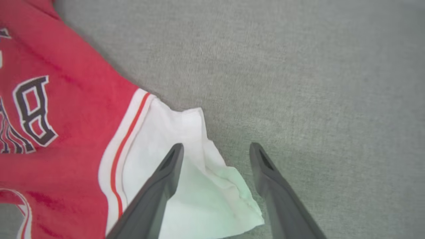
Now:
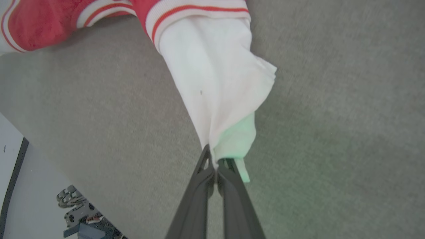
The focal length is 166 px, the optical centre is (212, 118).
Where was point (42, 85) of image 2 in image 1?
out of view
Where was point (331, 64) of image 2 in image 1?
[189, 89]
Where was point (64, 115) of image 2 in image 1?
out of view
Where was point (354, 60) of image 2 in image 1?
[206, 83]
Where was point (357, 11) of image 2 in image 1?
[204, 43]
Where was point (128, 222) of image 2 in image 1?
out of view
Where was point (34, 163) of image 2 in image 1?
out of view
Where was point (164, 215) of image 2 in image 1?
out of view
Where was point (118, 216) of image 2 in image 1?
out of view
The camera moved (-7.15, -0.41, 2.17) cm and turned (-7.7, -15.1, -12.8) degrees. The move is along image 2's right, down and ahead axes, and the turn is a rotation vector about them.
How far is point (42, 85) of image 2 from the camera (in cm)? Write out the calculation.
In image 1: out of view, so can't triangulate
Depth ≈ 24.8 cm
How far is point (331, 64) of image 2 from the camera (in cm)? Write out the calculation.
In image 1: (189, 89)
Lens distortion: small
Without the rotation = (189, 89) rotated by (7.7, 15.1, 12.8) degrees = (243, 66)
Shift in x = 243 − 331 = -88 px
Pixels from centre = 243 − 212 = 31 px
Depth = (focal length × move right − pixels from centre × move ahead) ÷ shift = (166 × (-7.15) − 31 × 2.17) ÷ (-88) = (-1186.9 − 67.27) ÷ (-88) = -1254.17 ÷ (-88) = 14.3 cm
